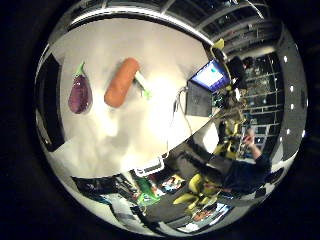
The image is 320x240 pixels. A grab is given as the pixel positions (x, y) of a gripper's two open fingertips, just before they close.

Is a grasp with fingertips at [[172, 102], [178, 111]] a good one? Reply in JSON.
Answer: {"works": true}

